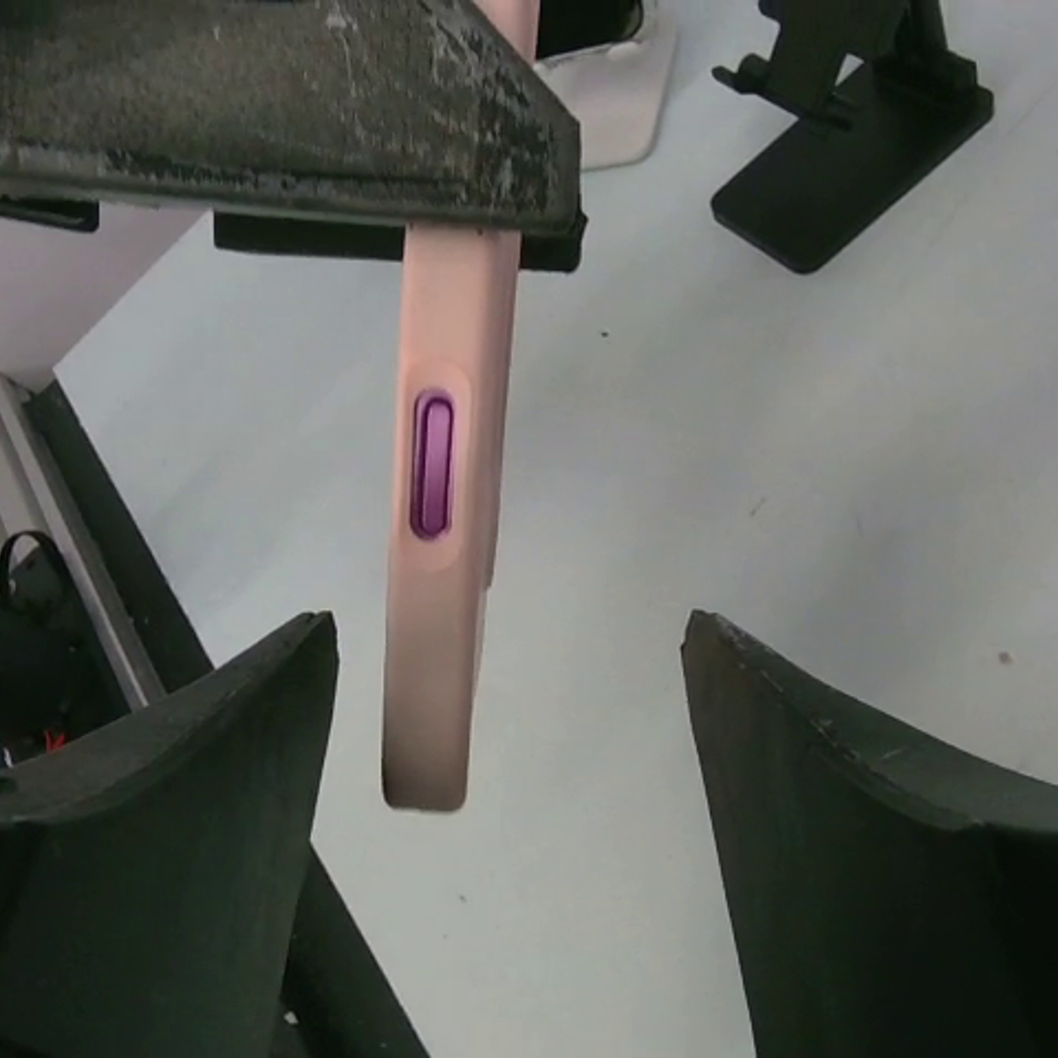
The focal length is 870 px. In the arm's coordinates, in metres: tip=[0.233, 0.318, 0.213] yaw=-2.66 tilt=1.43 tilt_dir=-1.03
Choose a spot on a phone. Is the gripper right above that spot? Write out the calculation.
Phone: at (450, 552)
Spot straight below the gripper: (747, 837)
Error right in the image ≈ 0.011 m (as if seen from straight overhead; perspective puts the point's pixel left of the landing spot)
Error up in the image ≈ -0.007 m (as if seen from straight overhead; perspective puts the point's pixel above the landing spot)
Image right, in the arm's axes = (cos(yaw), sin(yaw)) = (cos(-2.66), sin(-2.66)) = (-0.886, -0.463)
Image up, in the arm's axes = (-sin(yaw), cos(yaw)) = (0.463, -0.886)
Move = error right × image right + error up × image up = 0.011 × (-0.886, -0.463) + (-0.007) × (0.463, -0.886) = (-0.013, 0.001) m
Target = tip + move = (0.233, 0.318) + (-0.013, 0.001) = (0.220, 0.319) m
Distance to move = √((-0.013)² + 0.001²) = 0.013 m
Lined up (within 0.02 m)? 0.013 < 0.02, so yes
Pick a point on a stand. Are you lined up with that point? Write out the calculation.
Stand: at (847, 122)
Spot straight below the gripper: (747, 837)
Error right in the image ≈ 0.090 m
Error up in the image ≈ 0.255 m
Image right, in the arm's axes = (cos(yaw), sin(yaw)) = (cos(-2.66), sin(-2.66)) = (-0.886, -0.463)
Image up, in the arm's axes = (-sin(yaw), cos(yaw)) = (0.463, -0.886)
Move = error right × image right + error up × image up = 0.090 × (-0.886, -0.463) + 0.255 × (0.463, -0.886) = (0.038, -0.268) m
Target = tip + move = (0.233, 0.318) + (0.038, -0.268) = (0.271, 0.050) m
Distance to move = √(0.038² + (-0.268)²) = 0.271 m
Lined up (within 0.02 m)? 0.271 ≥ 0.02, so no
